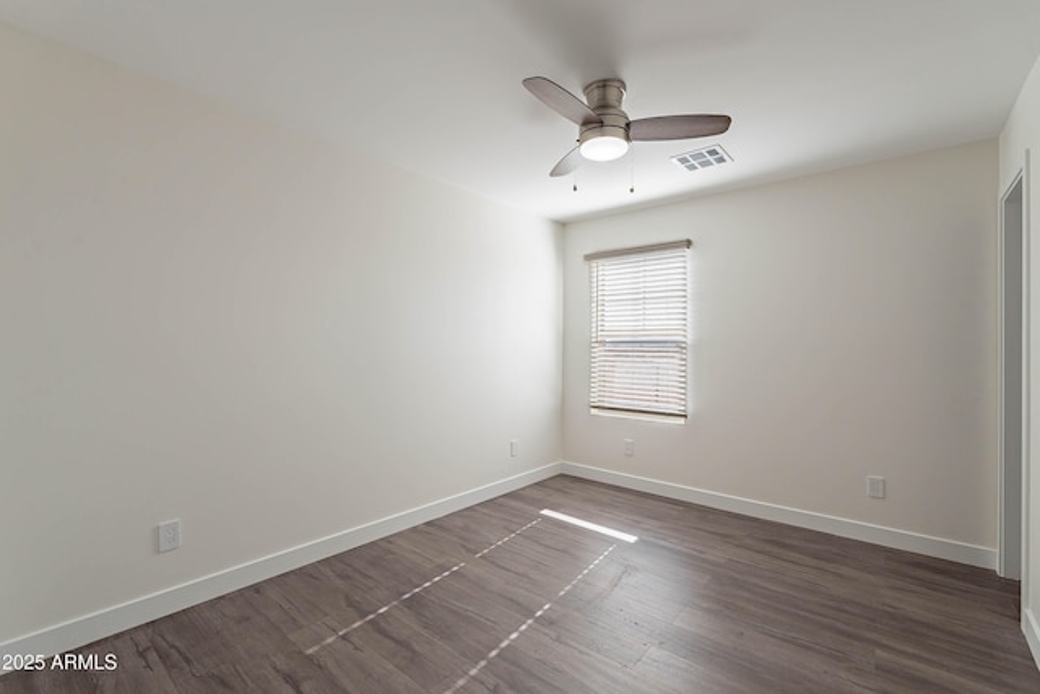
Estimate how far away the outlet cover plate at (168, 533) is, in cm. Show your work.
Edges: (168, 520), (168, 552)
Actual size ≈ 15.2 cm
Apparent size = 552 - 520 = 32 px
Focal length ≈ 470 px
Depth = focal length · actual size / apparent size = 470 · 15.2 / 32 = 223.2 cm
